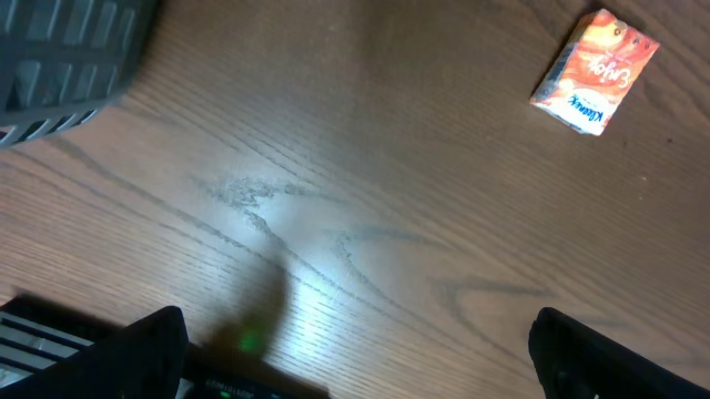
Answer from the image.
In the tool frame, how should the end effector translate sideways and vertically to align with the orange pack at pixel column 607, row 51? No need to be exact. right: 18 centimeters, then up: 6 centimeters
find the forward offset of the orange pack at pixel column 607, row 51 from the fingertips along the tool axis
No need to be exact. 20 centimeters
